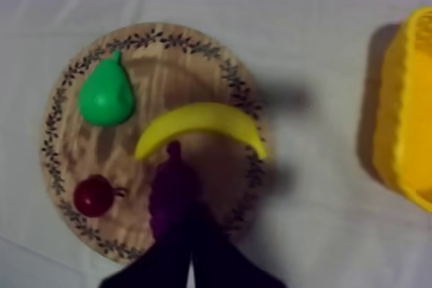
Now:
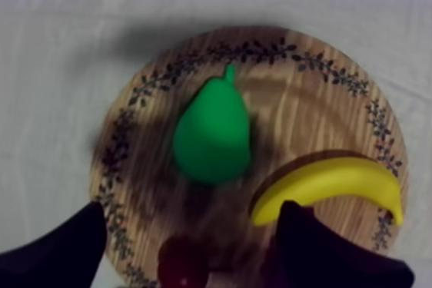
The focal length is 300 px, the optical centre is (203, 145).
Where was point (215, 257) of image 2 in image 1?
[118, 192]
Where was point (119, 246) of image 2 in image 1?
[56, 184]
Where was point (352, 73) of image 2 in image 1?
[205, 43]
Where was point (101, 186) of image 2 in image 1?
[45, 141]
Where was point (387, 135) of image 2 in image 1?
[242, 85]
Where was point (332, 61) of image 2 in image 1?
[189, 37]
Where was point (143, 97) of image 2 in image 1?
[70, 80]
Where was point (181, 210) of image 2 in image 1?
[94, 155]
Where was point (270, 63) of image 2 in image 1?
[145, 47]
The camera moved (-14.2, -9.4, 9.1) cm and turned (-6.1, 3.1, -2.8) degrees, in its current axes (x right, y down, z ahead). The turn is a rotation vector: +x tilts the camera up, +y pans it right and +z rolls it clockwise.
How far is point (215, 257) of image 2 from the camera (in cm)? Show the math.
In image 1: (118, 192)
Lens distortion: too large to triangulate
Depth ≈ 27.6 cm
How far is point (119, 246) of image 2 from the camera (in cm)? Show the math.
In image 1: (56, 184)
Lens distortion: too large to triangulate
Depth ≈ 27.3 cm
